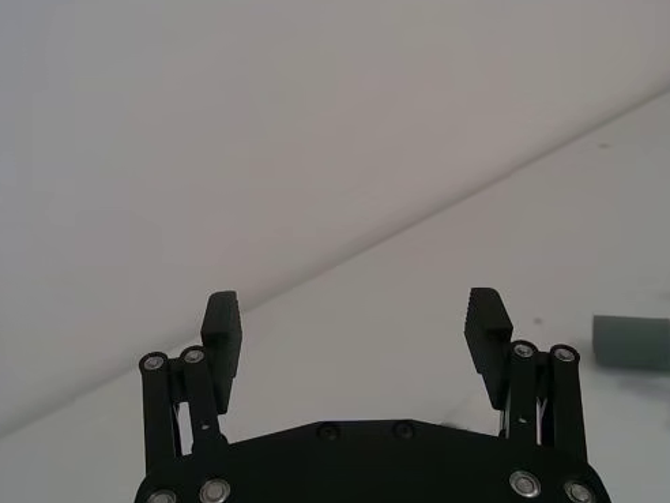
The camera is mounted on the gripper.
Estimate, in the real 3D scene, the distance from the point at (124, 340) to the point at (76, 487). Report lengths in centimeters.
10.9

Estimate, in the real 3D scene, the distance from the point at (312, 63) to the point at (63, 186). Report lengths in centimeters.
17.8

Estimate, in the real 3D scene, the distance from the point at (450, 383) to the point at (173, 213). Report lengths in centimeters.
20.2

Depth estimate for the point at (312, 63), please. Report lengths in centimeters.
36.5

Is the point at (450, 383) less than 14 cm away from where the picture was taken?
No

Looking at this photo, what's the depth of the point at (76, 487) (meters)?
0.267

